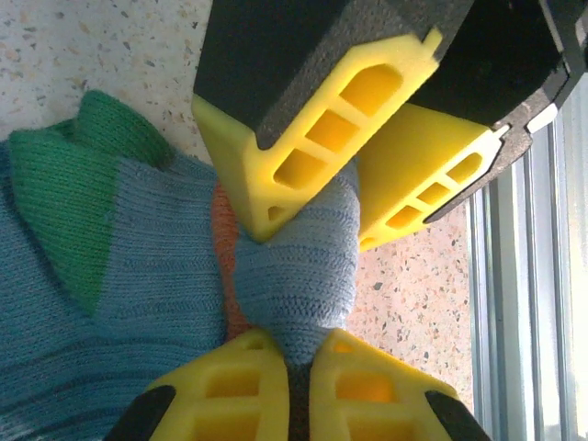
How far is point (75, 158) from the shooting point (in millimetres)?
98

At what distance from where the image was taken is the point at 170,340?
9.9 cm

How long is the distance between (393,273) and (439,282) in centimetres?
3.2

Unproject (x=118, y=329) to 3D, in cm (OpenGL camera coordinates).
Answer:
(-4.9, -3.1, -9.9)

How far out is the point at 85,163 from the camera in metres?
0.099

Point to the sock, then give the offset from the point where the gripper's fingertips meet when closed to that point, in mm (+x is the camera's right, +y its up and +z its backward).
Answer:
(119,276), offset (-50, 19, -7)

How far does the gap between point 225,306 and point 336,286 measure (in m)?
0.036

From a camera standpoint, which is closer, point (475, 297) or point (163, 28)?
point (163, 28)

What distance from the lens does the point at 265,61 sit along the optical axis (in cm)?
6.2

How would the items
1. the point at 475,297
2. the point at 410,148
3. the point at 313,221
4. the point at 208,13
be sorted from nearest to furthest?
1. the point at 313,221
2. the point at 410,148
3. the point at 208,13
4. the point at 475,297

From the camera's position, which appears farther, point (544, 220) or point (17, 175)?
point (544, 220)

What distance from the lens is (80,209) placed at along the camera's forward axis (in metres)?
0.098

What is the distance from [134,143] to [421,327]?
0.150 m

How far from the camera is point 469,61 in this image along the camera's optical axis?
0.101 m

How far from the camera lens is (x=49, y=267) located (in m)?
0.098

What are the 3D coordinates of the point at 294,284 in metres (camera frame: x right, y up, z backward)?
(0.000, -0.014, -0.075)

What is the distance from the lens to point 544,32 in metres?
0.079

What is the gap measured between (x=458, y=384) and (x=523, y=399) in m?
0.065
